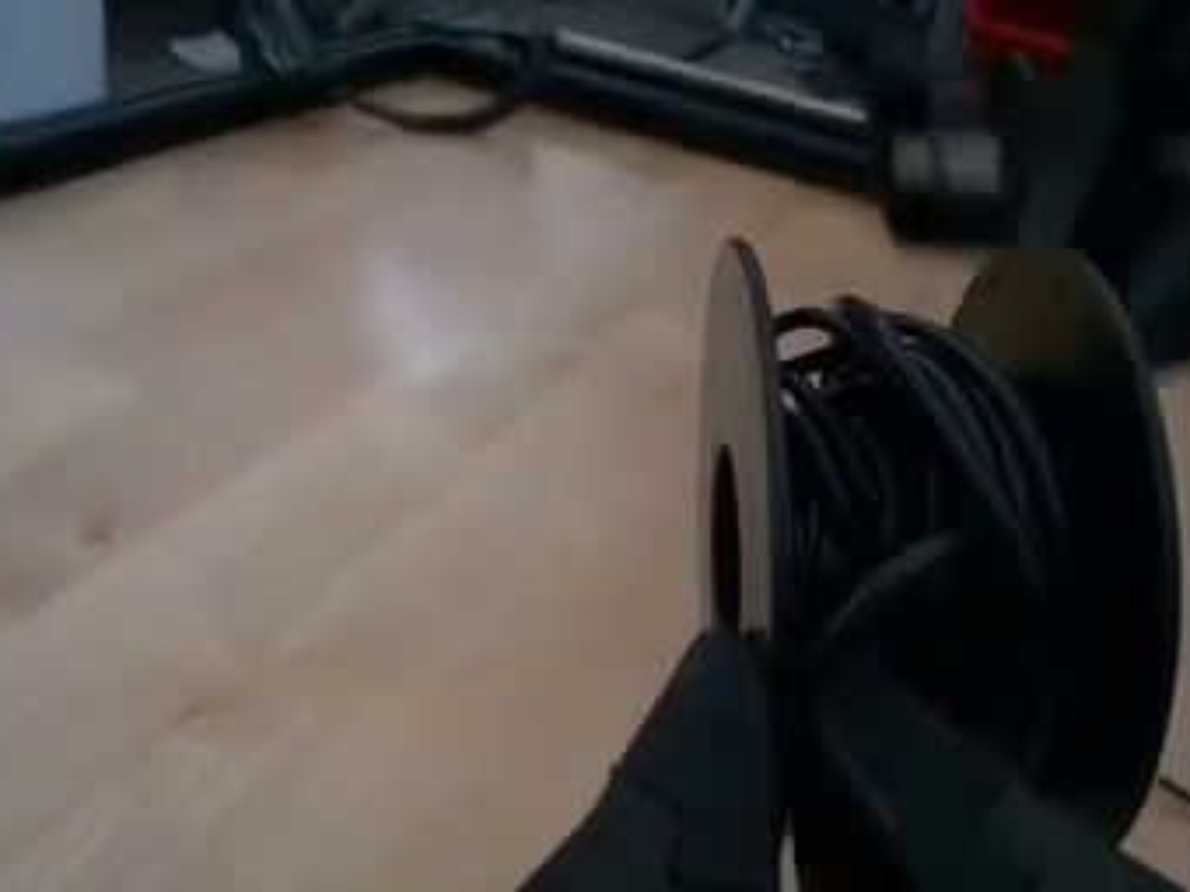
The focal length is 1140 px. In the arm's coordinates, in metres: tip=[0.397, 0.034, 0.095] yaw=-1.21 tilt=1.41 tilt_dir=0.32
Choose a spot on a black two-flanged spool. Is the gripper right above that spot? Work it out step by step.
Black two-flanged spool: at (1044, 327)
Where the gripper would land: (794, 693)
Error right in the picture ≈ 0.025 m
Error up in the picture ≈ 0.038 m
Picture right, in the arm's axes = (cos(yaw), sin(yaw)) = (cos(-1.21), sin(-1.21)) = (0.353, -0.936)
Picture up, in the arm's axes = (-sin(yaw), cos(yaw)) = (0.936, 0.353)
Move = error right × picture right + error up × picture up = 0.025 × (0.353, -0.936) + 0.038 × (0.936, 0.353) = (0.044, -0.010) m
Target = tip + move = (0.397, 0.034) + (0.044, -0.010) = (0.441, 0.024) m
Length of the move = √(0.044² + (-0.010)²) = 0.045 m
Lined up (within 0.02 m)? 0.045 ≥ 0.02, so no
